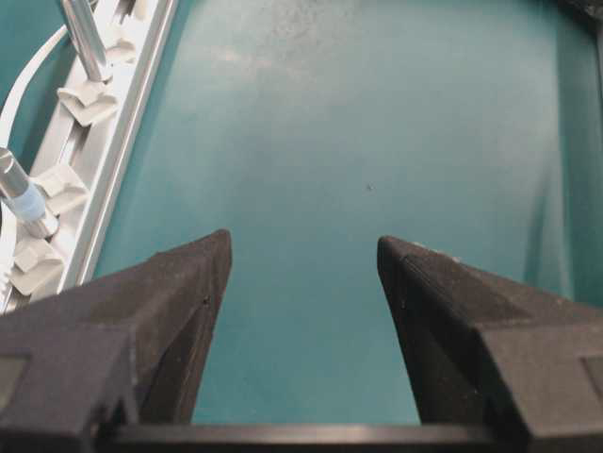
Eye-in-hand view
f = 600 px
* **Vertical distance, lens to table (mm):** 258
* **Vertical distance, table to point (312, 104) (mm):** 0
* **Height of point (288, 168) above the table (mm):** 0
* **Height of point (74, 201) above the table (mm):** 34
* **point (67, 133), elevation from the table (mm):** 32
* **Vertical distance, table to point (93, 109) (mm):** 34
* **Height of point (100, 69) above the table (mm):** 42
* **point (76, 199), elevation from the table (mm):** 34
